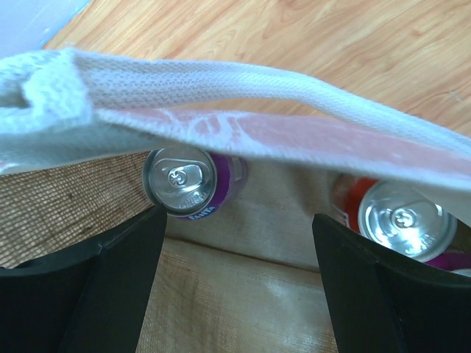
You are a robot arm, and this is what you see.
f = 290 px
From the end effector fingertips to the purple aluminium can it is 5.8 centimetres.
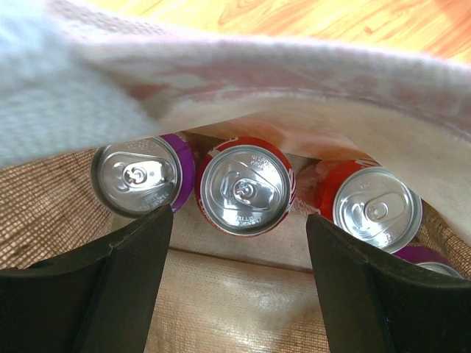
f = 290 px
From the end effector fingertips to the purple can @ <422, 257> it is 12.1 centimetres.
